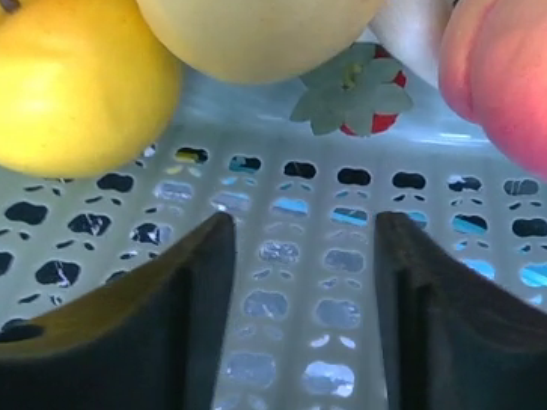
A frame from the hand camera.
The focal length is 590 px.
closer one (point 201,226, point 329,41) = point 201,226
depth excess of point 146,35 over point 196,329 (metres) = 0.05
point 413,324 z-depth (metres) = 0.11
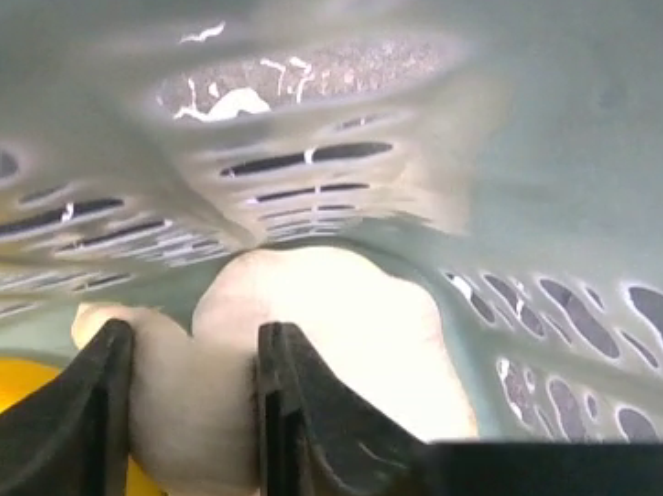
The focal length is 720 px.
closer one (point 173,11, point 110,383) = point 110,383
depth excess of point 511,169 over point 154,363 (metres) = 0.06
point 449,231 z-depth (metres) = 0.19
